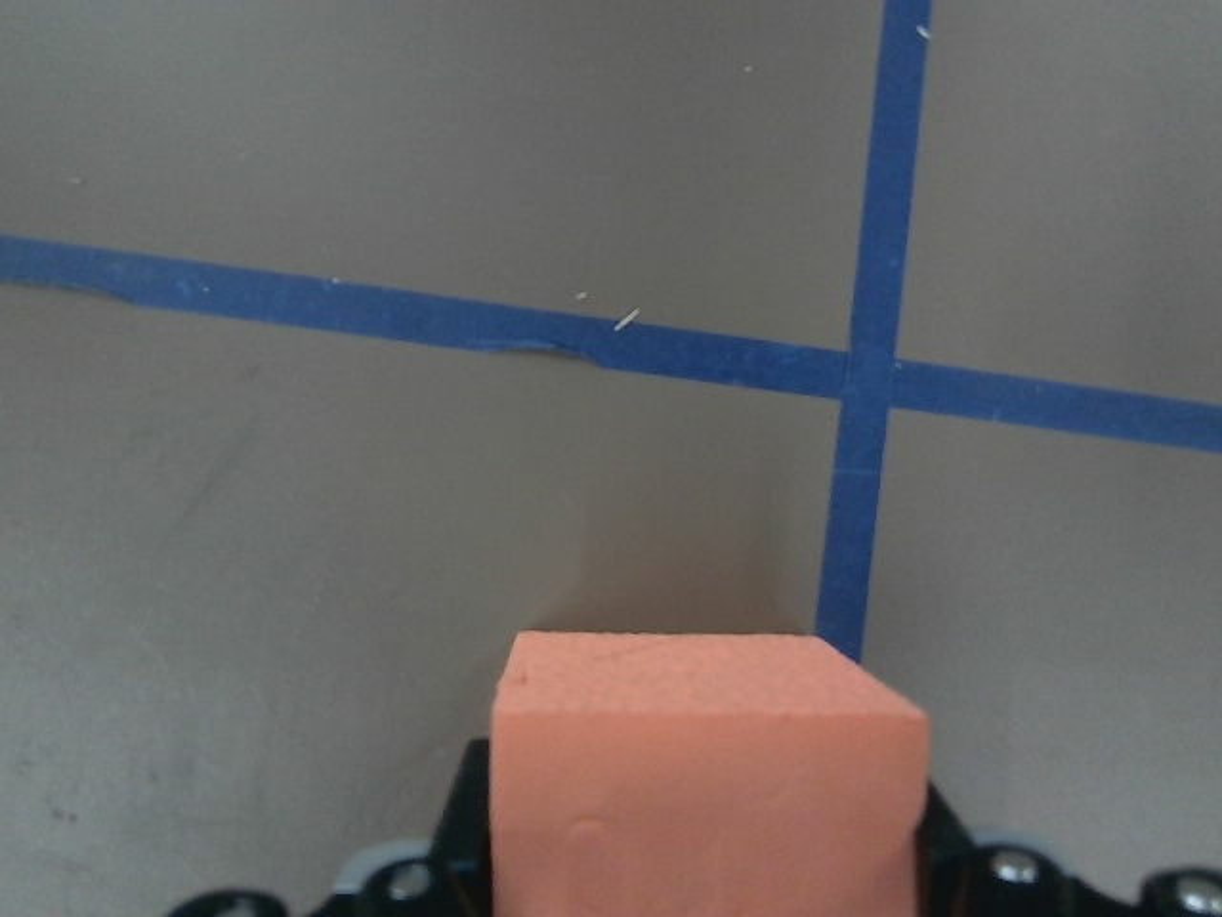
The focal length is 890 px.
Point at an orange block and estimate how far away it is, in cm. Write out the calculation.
Position in the image: (694, 774)
Edges: (491, 774), (925, 774)
Span in pixels = 925 - 491 = 434 px
Actual span ≈ 5.7 cm
Distance = focal length · actual span / span in pixels = 890 · 5.7 / 434 = 11.7 cm
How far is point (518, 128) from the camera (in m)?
0.173
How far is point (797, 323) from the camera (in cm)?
17.6
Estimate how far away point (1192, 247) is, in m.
0.181
